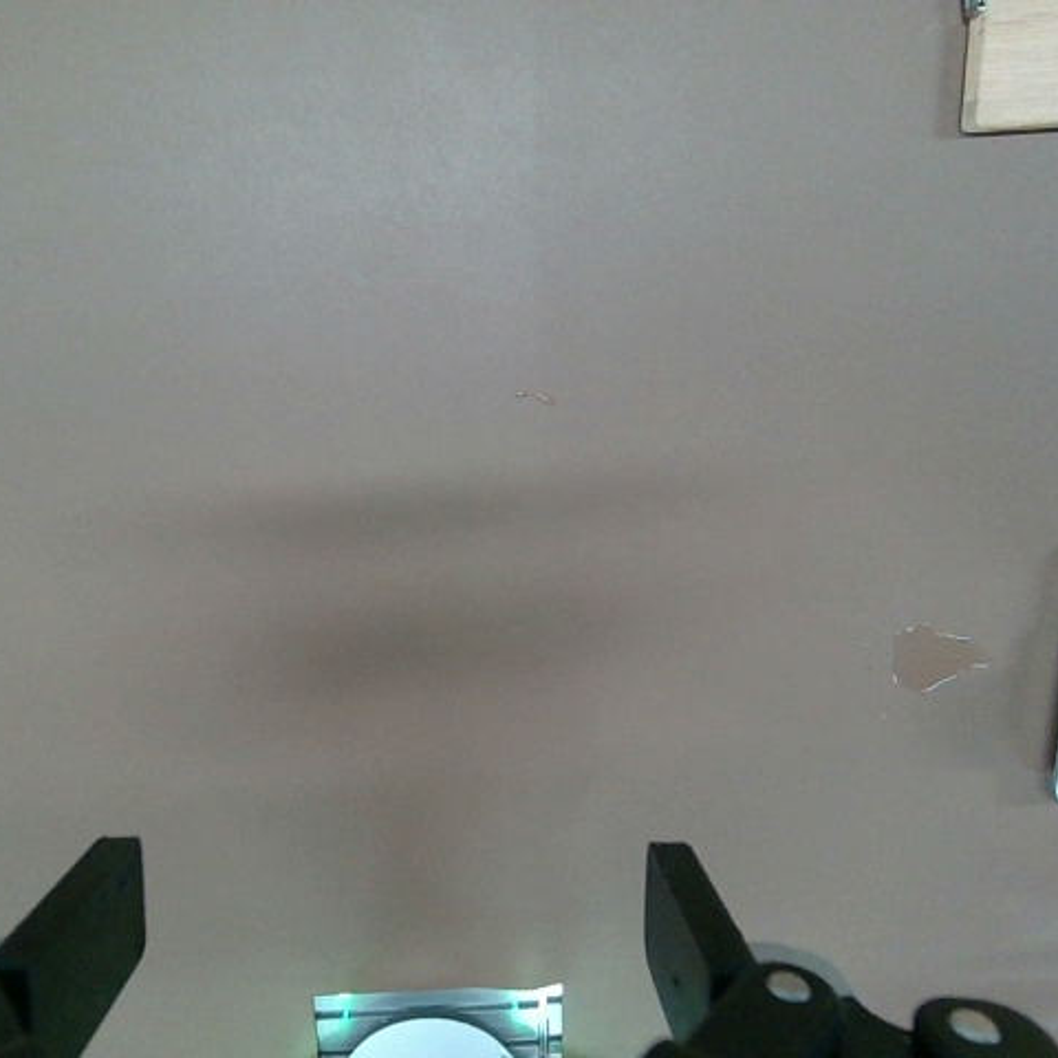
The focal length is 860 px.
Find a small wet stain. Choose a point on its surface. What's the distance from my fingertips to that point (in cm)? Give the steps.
Where the fingertips would meet: pixel (398, 861), depth: about 16.4 cm
Small wet stain: pixel (926, 655), depth: about 59.4 cm
Ahead = object depth - fingertip depth = 59.4 - 16.4 = 43.0 cm
Right of the fingertips: about 34.2 cm
Down from the fingertips: about 2.0 cm
Total distance = sqrt(ahead^2 + right^2 + down^2) = sqrt(43.0^2 + 34.2^2 + 2.0^2) = 55.0 cm
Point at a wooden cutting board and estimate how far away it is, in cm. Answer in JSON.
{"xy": [1050, 65], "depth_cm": 49.0}
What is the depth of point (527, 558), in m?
0.570
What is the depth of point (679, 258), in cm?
52.0
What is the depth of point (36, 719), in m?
0.597
